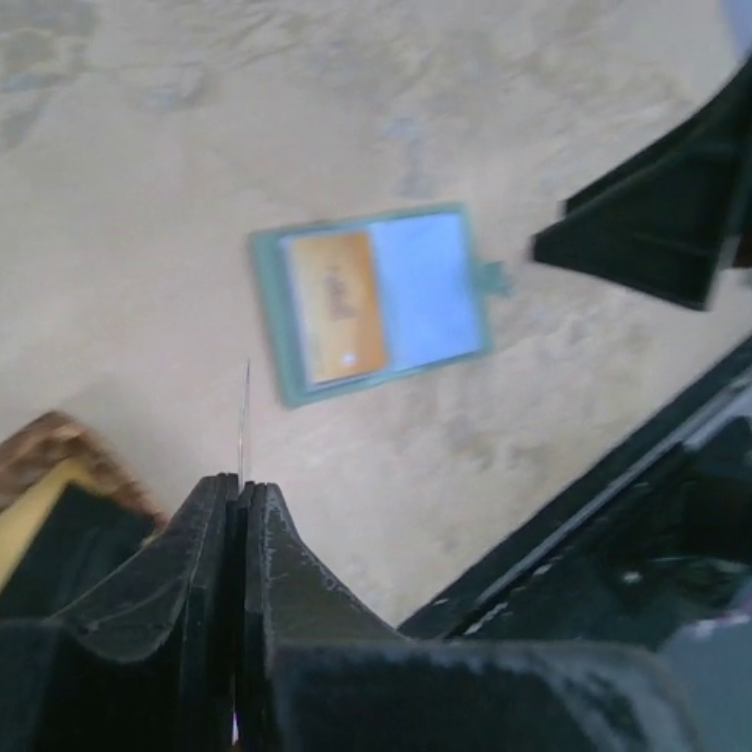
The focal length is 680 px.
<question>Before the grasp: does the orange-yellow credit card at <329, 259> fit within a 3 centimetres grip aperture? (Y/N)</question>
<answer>N</answer>
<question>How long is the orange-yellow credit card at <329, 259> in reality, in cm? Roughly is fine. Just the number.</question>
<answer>9</answer>
